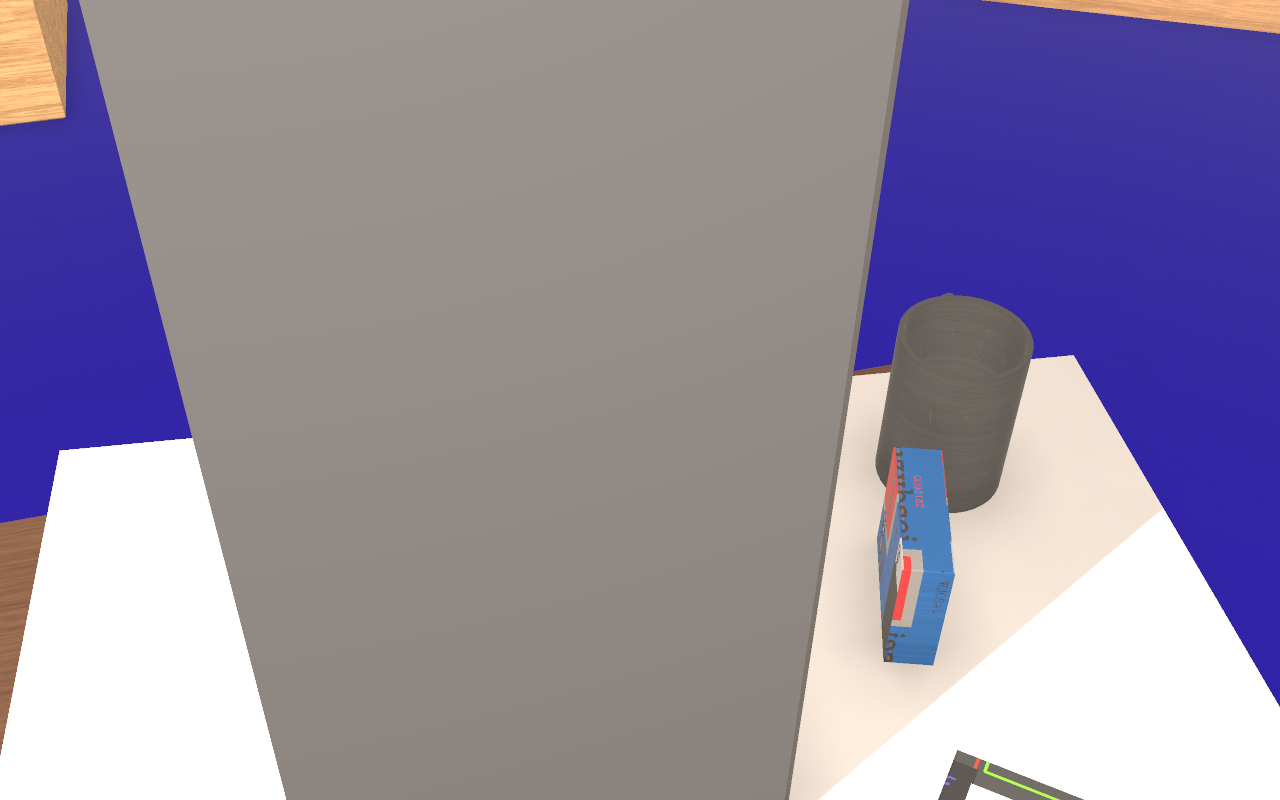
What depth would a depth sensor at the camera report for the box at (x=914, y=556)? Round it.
72 centimeters

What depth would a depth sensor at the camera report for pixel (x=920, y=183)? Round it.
268 centimeters

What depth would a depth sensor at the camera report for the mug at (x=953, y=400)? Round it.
79 centimeters

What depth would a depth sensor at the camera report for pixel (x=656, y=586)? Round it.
56 centimeters

